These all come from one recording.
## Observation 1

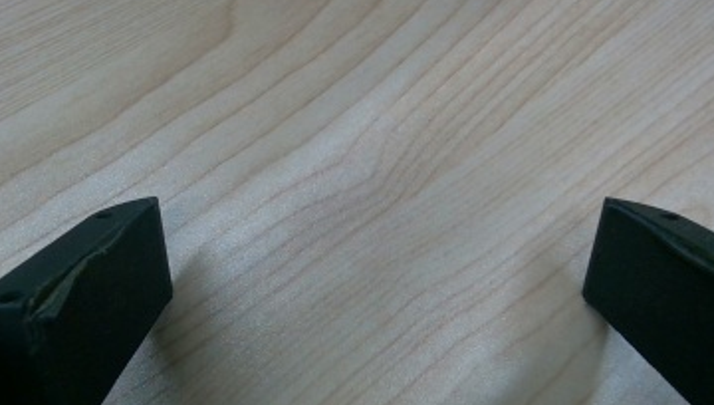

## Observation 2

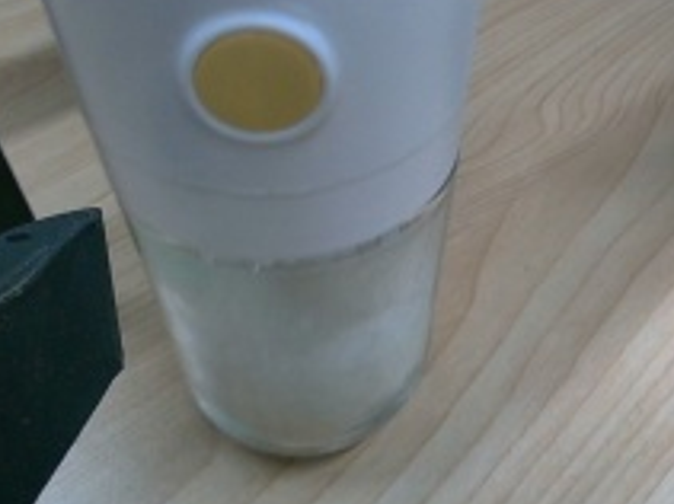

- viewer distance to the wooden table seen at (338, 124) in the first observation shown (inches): 4.1
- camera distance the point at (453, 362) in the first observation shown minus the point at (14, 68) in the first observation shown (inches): -1.0
